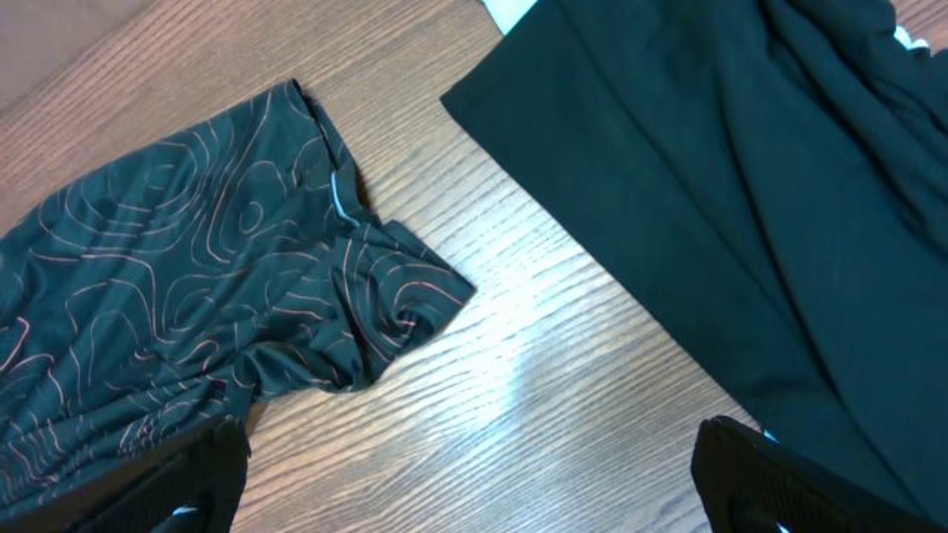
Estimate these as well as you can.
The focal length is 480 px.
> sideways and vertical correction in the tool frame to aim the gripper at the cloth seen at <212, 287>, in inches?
7.9 inches left, then 3.9 inches down
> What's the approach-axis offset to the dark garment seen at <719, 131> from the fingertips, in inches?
about 8.9 inches
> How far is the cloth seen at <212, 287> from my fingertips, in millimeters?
about 341 millimeters
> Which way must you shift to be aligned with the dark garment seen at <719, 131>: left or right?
right
